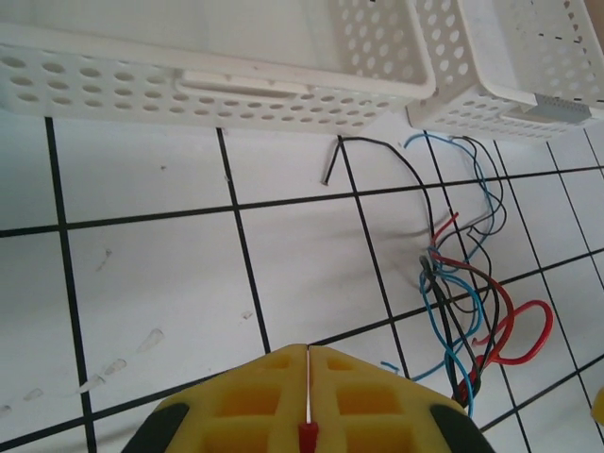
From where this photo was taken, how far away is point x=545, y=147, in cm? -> 43.8 cm
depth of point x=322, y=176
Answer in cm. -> 28.6 cm
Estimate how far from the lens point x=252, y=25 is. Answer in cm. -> 29.3 cm
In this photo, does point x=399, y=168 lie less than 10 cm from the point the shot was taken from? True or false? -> false
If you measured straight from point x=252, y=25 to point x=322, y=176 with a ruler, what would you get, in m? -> 0.133 m
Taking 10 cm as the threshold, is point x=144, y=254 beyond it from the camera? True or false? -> true
